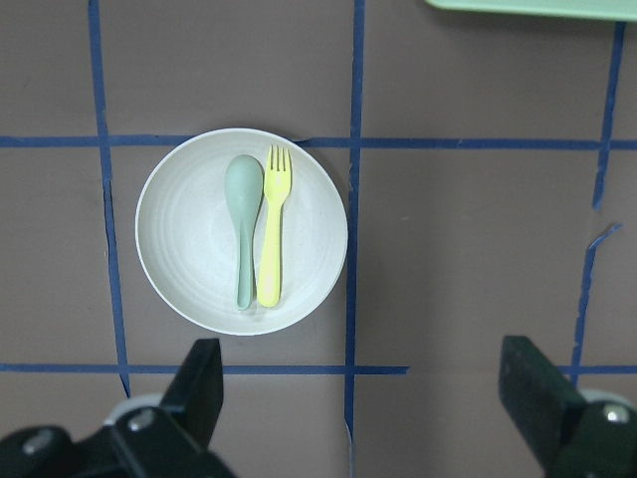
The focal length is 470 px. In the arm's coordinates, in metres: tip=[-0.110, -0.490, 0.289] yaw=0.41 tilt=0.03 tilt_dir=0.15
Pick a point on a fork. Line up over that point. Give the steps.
Fork: at (277, 183)
Where the gripper would land: (338, 213)
Error right in the image ~ -0.057 m
Error up in the image ~ 0.030 m
Image right, in the arm's axes = (cos(yaw), sin(yaw)) = (cos(0.41), sin(0.41)) = (0.917, 0.399)
Image up, in the arm's axes = (-sin(yaw), cos(yaw)) = (-0.399, 0.917)
Move = error right * image right + error up * image up = -0.057 * (0.917, 0.399) + 0.030 * (-0.399, 0.917) = (-0.064, 0.005) m
New position = tip + move = (-0.110, -0.490) + (-0.064, 0.005) = (-0.174, -0.485) m
Distance to move = sqrt((-0.064)**2 + 0.005**2) = 0.064 m
Lined up already (within 0.02 m)? 0.064 >= 0.02, so no
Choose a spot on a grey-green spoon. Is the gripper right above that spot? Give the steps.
Grey-green spoon: at (244, 173)
Where the gripper would land: (338, 213)
Error right in the image ~ -0.087 m
Error up in the image ~ 0.040 m
Image right, in the arm's axes = (cos(yaw), sin(yaw)) = (cos(0.41), sin(0.41)) = (0.917, 0.399)
Image up, in the arm's axes = (-sin(yaw), cos(yaw)) = (-0.399, 0.917)
Move = error right * image right + error up * image up = -0.087 * (0.917, 0.399) + 0.040 * (-0.399, 0.917) = (-0.096, 0.002) m
New position = tip + move = (-0.110, -0.490) + (-0.096, 0.002) = (-0.206, -0.488) m
Distance to move = sqrt((-0.096)**2 + 0.002**2) = 0.096 m
Lined up (within 0.02 m)? 0.096 >= 0.02, so no
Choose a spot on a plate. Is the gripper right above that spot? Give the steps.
Plate: at (184, 231)
Where the gripper would land: (338, 213)
Error right in the image ~ -0.151 m
Error up in the image ~ -0.015 m
Image right, in the arm's axes = (cos(yaw), sin(yaw)) = (cos(0.41), sin(0.41)) = (0.917, 0.399)
Image up, in the arm's axes = (-sin(yaw), cos(yaw)) = (-0.399, 0.917)
Move = error right * image right + error up * image up = -0.151 * (0.917, 0.399) + (-0.015) * (-0.399, 0.917) = (-0.132, -0.074) m
New position = tip + move = (-0.110, -0.490) + (-0.132, -0.074) = (-0.242, -0.564) m
Distance to move = sqrt((-0.132)**2 + (-0.074)**2) = 0.151 m
Lined up (within 0.02 m)? 0.151 >= 0.02, so no
